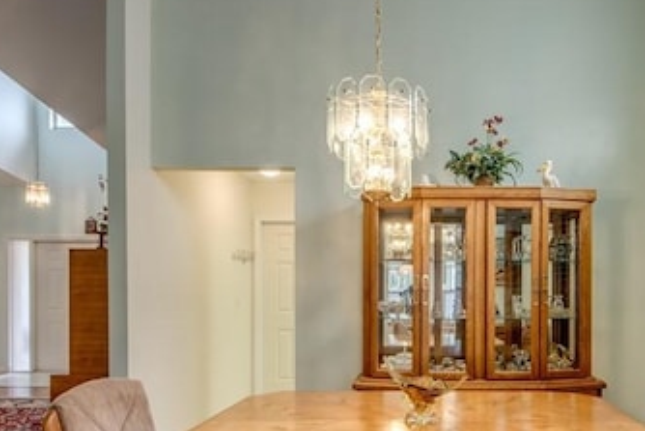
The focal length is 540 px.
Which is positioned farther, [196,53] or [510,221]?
[196,53]

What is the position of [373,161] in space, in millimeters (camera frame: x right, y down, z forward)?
(205, -194, 2078)

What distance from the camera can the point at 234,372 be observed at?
499cm

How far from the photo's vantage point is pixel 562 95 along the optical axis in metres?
3.46

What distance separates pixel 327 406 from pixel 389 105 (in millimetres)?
1178

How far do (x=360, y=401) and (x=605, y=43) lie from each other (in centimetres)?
284

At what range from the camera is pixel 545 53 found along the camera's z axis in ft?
11.5

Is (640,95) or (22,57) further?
(22,57)

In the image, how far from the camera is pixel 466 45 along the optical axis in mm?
3611

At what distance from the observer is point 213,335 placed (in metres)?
4.63

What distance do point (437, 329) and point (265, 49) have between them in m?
2.14

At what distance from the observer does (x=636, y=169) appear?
3289 millimetres

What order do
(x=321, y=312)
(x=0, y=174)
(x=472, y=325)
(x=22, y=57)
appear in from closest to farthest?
(x=472, y=325) → (x=321, y=312) → (x=22, y=57) → (x=0, y=174)

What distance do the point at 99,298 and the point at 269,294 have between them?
4.71ft

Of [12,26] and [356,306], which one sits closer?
[356,306]

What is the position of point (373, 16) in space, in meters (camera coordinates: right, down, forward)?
(0.37, -1.27, 3.73)

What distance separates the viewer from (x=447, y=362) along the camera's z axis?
3079mm

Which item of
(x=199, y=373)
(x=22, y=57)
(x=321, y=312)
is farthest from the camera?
(x=22, y=57)

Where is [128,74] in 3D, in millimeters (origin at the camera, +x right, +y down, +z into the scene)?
(-1112, -809, 3669)

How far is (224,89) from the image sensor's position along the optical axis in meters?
3.86

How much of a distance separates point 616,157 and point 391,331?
1846 mm

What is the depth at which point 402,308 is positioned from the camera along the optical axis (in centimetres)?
320

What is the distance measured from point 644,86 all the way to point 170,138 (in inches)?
122
